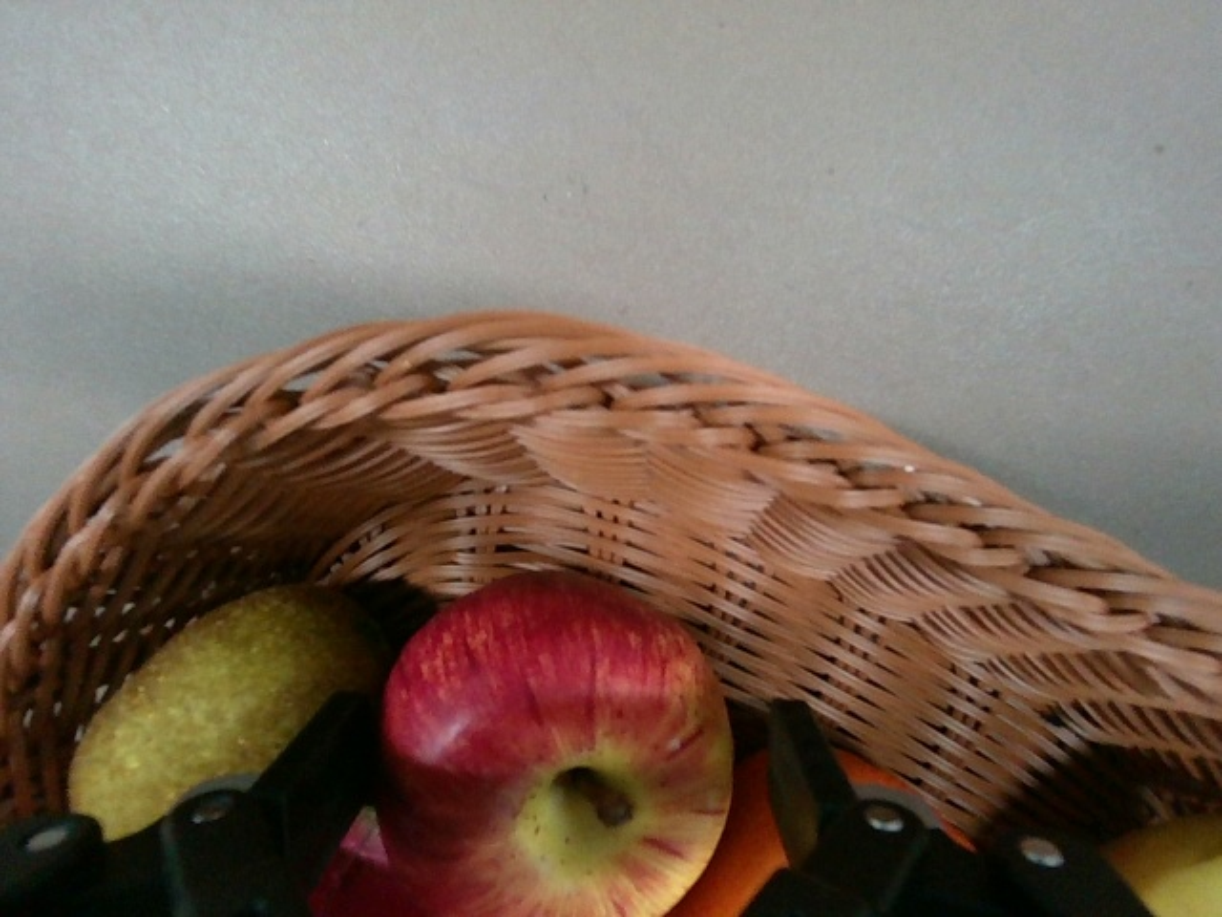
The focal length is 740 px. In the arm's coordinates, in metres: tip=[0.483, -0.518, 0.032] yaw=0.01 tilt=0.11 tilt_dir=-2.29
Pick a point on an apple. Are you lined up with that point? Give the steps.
Apple: at (554, 744)
Going straight down, the gripper lands at: (570, 746)
Gap right in the image ~ 0.003 m
Gap up in the image ~ 0.021 m
Image right, in the arm's axes = (cos(yaw), sin(yaw)) = (cos(0.01), sin(0.01)) = (1.000, 0.010)
Image up, in the arm's axes = (-sin(yaw), cos(yaw)) = (-0.010, 1.000)
Move = gap right * image right + gap up * image up = 0.003 * (1.000, 0.010) + 0.021 * (-0.010, 1.000) = (0.003, 0.021) m
New position = tip + move = (0.483, -0.518) + (0.003, 0.021) = (0.486, -0.497) m
Length of the move = sqrt(0.003**2 + 0.021**2) = 0.021 m
Lined up (within 0.02 m)? 0.021 >= 0.02, so no
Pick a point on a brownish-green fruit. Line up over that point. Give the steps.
Brownish-green fruit: at (209, 700)
Going straight down, the gripper lands at: (570, 746)
Gap right in the image ~ -0.063 m
Gap up in the image ~ 0.025 m
Image right, in the arm's axes = (cos(yaw), sin(yaw)) = (cos(0.01), sin(0.01)) = (1.000, 0.010)
Image up, in the arm's axes = (-sin(yaw), cos(yaw)) = (-0.010, 1.000)
Move = gap right * image right + gap up * image up = -0.063 * (1.000, 0.010) + 0.025 * (-0.010, 1.000) = (-0.063, 0.024) m
New position = tip + move = (0.483, -0.518) + (-0.063, 0.024) = (0.420, -0.494) m
Length of the move = sqrt((-0.063)**2 + 0.024**2) = 0.067 m
Already lined up (within 0.02 m)? 0.067 >= 0.02, so no
